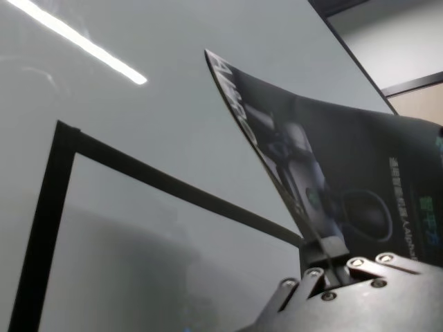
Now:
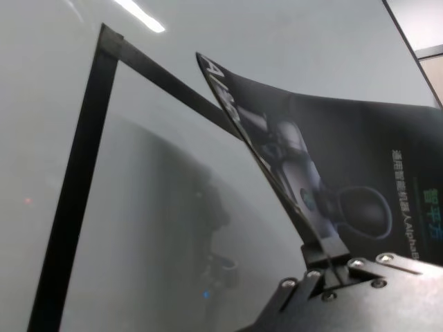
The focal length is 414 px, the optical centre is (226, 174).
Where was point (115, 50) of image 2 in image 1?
[72, 144]
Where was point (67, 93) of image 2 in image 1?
[22, 195]
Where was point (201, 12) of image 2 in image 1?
[159, 94]
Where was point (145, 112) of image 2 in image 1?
[105, 200]
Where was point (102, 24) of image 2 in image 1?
[58, 121]
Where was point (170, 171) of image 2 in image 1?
[134, 256]
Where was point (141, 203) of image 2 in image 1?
[103, 295]
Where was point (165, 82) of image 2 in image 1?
[125, 167]
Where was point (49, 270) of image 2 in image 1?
out of view
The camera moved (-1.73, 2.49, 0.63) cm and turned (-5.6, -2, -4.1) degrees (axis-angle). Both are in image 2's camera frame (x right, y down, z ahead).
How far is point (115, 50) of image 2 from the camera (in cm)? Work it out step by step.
Match in image 1: (72, 144)
Lens distortion: small
Without the rotation = (72, 144) rotated by (5.6, 2, 4.1) degrees = (90, 93)
Parallax in y = 93 − 50 = 43 px
Pixels from centre = 93 − 174 = -81 px
Depth = (focal length × move down − pixels from centre × move ahead) ÷ parallax = (414 × 2.49 − (-81) × 0.63) ÷ 43 = (1030.86 − (-51.03)) ÷ 43 = 1081.89 ÷ 43 = 25.2 cm
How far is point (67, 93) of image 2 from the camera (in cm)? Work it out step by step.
Match in image 1: (22, 195)
Lens distortion: small
Without the rotation = (22, 195) rotated by (5.6, 2, 4.1) degrees = (40, 141)
Parallax in y = 141 − 93 = 48 px
Pixels from centre = 141 − 174 = -33 px
Depth = (focal length × move down − pixels from centre × move ahead) ÷ parallax = (414 × 2.49 − (-33) × 0.63) ÷ 48 = (1030.86 − (-20.79)) ÷ 48 = 1051.65 ÷ 48 = 21.9 cm
